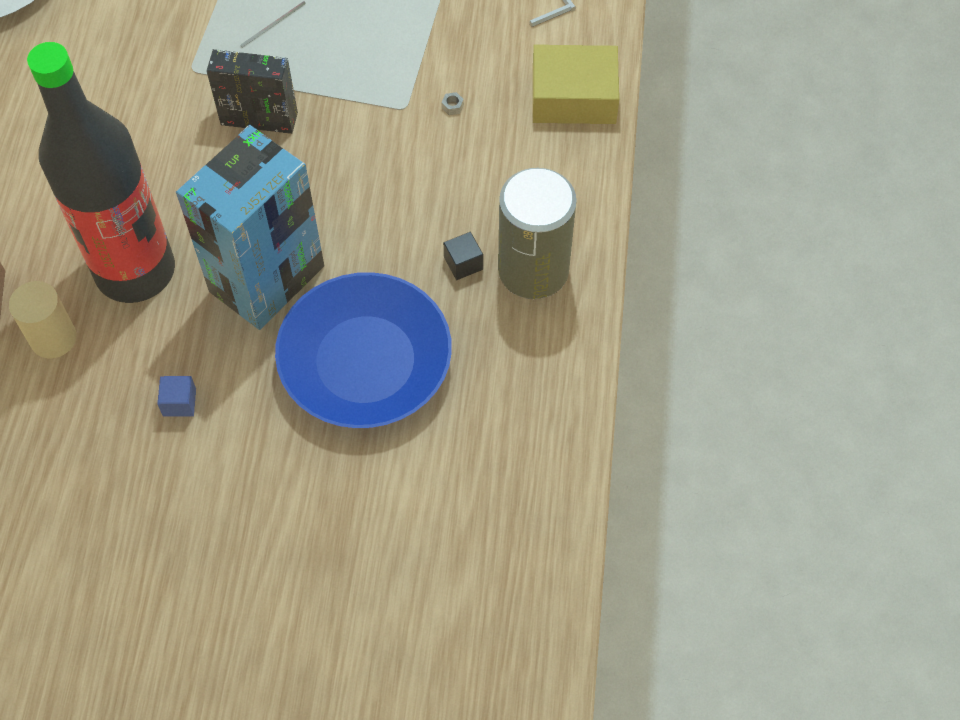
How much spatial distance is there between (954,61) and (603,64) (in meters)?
1.309

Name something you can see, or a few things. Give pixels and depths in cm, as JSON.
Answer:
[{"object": "box", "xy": [252, 91], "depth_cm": 135.2}]

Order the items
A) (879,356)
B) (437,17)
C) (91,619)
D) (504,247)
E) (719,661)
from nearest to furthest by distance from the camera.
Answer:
(91,619), (504,247), (437,17), (719,661), (879,356)

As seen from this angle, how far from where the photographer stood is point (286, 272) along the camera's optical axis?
127.7 cm

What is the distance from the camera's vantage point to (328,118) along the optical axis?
1.413m

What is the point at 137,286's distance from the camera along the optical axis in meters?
1.294

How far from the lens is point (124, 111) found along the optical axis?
141.7 centimetres

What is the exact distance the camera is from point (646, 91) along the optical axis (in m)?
2.445

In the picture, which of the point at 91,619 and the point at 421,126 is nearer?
the point at 91,619

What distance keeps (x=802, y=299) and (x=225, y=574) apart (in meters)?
1.311

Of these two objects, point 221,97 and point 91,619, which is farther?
point 221,97

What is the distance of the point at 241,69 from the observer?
1334mm

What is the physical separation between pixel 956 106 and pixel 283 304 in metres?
1.542

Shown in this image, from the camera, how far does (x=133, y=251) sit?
4.092 ft

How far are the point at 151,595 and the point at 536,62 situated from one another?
621 millimetres

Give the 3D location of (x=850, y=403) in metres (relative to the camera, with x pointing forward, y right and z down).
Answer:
(2.171, 0.562, 0.066)

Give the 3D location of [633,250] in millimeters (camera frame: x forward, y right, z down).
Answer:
(2297, 247, -176)

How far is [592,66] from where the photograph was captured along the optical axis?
1392 millimetres
